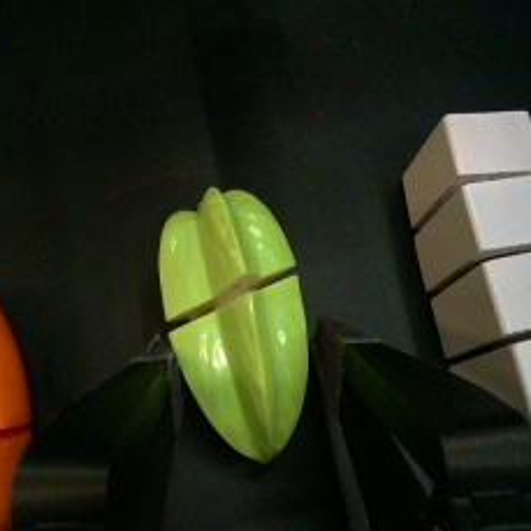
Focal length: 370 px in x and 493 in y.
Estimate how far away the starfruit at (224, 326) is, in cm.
12.4
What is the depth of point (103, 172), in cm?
16.9
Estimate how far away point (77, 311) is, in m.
0.152
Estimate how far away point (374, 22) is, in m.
0.201
